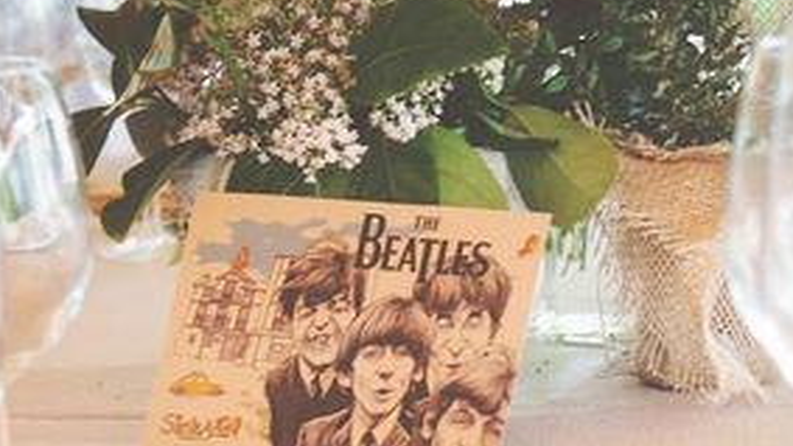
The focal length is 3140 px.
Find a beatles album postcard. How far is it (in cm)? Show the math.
Pixel: (346, 332)
Edges: (166, 349), (528, 315)
Size in pixels = √((528 − 166)² + (349 − 315)²) = 364 px
Physical size ≈ 17.7 cm
Distance = focal length × physical size / size in pixels = 3140 × 17.7 / 364 = 152.7 cm
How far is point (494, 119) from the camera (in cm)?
162.6
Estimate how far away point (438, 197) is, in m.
1.591
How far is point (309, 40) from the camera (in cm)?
156.0
